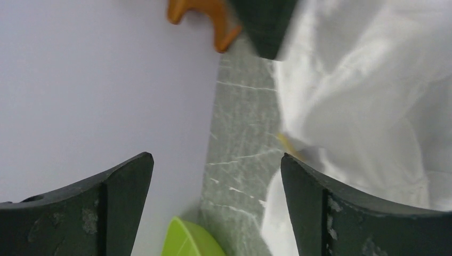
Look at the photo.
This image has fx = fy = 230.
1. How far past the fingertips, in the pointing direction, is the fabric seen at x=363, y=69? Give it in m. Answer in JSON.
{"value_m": 0.034}
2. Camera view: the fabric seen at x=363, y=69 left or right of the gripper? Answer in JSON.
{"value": "right"}
